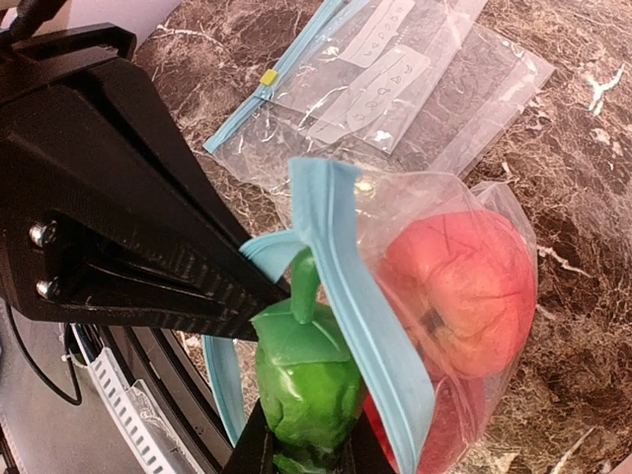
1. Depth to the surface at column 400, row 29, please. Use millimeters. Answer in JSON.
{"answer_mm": 232}
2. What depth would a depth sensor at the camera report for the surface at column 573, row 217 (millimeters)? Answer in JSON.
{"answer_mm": 166}
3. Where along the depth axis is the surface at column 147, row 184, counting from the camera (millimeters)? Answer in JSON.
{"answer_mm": 62}
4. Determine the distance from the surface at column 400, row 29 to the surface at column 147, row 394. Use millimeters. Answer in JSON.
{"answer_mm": 374}
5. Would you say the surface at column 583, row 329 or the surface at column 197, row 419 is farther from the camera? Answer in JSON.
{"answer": "surface at column 197, row 419"}
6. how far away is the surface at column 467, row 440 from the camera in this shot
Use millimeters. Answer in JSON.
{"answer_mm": 162}
